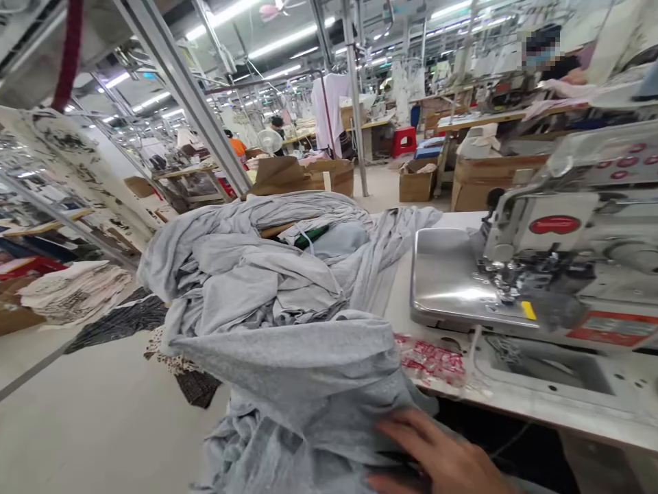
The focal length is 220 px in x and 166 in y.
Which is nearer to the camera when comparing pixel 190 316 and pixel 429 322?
pixel 429 322

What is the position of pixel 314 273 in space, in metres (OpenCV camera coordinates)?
(-0.030, 0.067, 0.420)

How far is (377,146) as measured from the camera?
12.520ft

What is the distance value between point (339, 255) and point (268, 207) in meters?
0.262

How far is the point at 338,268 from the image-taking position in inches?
18.09

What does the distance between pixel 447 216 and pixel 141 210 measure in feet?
2.570

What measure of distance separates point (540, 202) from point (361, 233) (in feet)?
1.168

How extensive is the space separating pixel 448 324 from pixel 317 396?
0.227 metres

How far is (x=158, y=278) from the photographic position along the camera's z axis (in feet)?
1.479

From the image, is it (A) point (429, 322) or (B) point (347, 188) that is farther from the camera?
(B) point (347, 188)

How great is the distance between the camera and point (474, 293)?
0.294m

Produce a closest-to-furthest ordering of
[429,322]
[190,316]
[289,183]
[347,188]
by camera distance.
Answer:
[429,322]
[190,316]
[289,183]
[347,188]

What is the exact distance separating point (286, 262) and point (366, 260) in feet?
0.558

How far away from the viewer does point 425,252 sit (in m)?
0.379

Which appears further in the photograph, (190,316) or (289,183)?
(289,183)

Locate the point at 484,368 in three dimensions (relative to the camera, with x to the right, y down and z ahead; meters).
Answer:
(0.201, 0.211, 0.309)

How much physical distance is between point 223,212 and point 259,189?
0.176m

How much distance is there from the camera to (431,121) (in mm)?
2789

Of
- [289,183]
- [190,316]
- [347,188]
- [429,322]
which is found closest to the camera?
[429,322]

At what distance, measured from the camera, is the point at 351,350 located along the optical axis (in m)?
0.267

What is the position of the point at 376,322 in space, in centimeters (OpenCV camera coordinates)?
(6.2, 13.3, 29.8)

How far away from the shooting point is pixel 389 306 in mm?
406

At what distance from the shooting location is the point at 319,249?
1.770 feet
